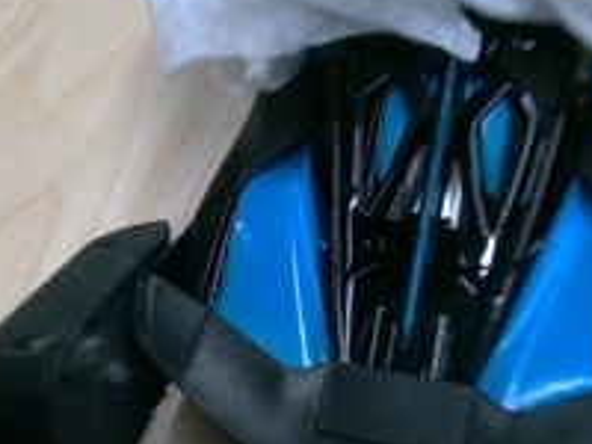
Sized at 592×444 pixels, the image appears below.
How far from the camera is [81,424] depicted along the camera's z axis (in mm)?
70

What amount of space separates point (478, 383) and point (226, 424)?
28 mm

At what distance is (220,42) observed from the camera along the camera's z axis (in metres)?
0.099

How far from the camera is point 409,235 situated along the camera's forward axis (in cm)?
8.1

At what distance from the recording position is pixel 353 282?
8.1cm

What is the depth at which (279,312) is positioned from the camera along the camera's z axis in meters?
0.078

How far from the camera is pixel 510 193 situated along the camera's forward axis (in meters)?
0.081

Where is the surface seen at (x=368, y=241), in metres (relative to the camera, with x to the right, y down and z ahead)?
(0.010, 0.002, 0.083)

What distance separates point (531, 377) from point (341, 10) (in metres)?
0.055

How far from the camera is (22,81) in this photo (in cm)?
14.9

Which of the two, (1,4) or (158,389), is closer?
(158,389)

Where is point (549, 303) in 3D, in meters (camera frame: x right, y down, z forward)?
(0.030, 0.010, 0.074)

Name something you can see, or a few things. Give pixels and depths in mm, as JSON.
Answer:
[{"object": "blue-and-black toy", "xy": [427, 250], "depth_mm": 80}]

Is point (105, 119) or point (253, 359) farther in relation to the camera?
point (105, 119)

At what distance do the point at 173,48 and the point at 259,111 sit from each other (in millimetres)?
20

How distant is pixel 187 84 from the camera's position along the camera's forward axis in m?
0.142
